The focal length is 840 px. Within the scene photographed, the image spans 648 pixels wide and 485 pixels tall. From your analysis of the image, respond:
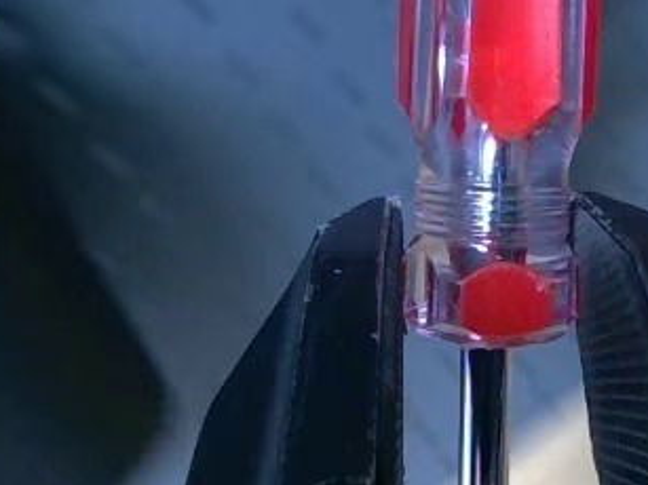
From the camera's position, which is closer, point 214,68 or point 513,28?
point 513,28

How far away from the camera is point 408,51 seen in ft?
0.335

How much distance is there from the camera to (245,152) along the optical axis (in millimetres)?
274

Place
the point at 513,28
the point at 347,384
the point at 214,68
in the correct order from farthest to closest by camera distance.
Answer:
the point at 214,68 > the point at 513,28 > the point at 347,384

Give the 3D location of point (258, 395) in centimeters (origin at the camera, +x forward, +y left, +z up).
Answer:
(7.1, 0.5, -1.2)

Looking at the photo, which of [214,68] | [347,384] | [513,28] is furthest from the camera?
[214,68]

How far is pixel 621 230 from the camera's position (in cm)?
8.6

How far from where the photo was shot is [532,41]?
9.3 cm

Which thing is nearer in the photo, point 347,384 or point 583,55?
point 347,384

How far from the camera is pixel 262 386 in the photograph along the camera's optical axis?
0.234 feet

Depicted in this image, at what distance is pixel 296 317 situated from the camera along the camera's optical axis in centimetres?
7.7

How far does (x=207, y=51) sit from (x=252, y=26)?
1.6 centimetres

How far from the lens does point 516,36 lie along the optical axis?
0.094m

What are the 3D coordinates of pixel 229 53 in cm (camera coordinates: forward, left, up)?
(25.8, 2.9, 5.9)

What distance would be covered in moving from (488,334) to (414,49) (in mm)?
36

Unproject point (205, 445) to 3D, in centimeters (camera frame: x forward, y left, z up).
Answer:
(6.9, 0.9, -1.6)

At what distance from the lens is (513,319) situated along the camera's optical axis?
0.099m

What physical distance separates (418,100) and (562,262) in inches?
1.04

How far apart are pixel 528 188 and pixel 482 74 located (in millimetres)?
15

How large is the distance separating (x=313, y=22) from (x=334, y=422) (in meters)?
0.211

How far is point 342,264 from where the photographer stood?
8.6 cm

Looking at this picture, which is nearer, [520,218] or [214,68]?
[520,218]
